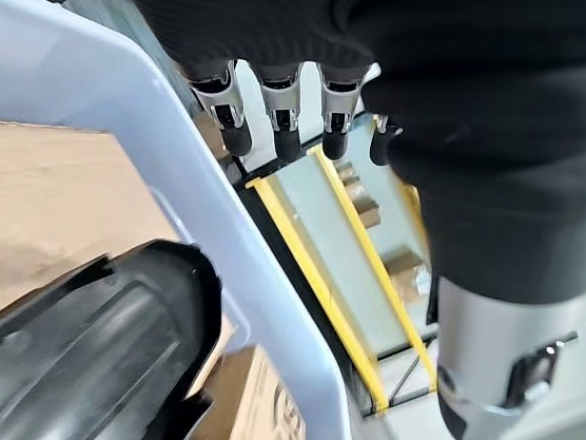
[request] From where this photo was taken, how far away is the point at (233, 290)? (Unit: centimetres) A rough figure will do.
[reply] 37 cm from the camera.
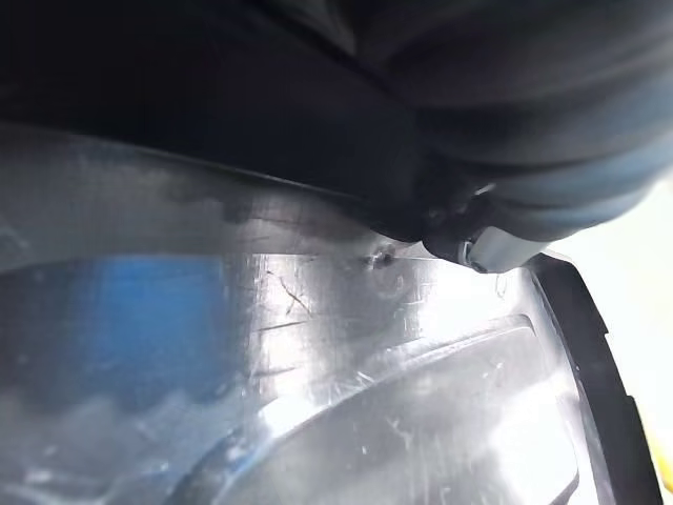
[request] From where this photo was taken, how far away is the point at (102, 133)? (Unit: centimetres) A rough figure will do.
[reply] 6 cm from the camera.
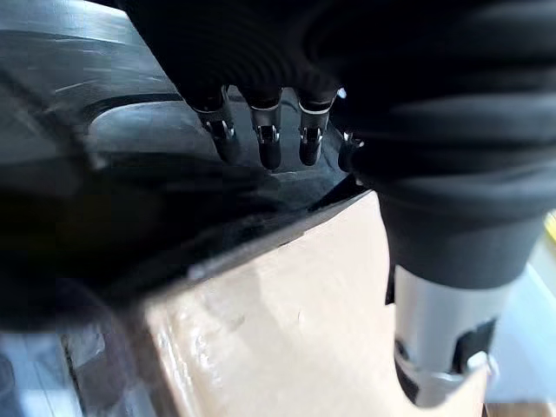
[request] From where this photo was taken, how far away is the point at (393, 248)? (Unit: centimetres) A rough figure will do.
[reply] 7 cm from the camera.
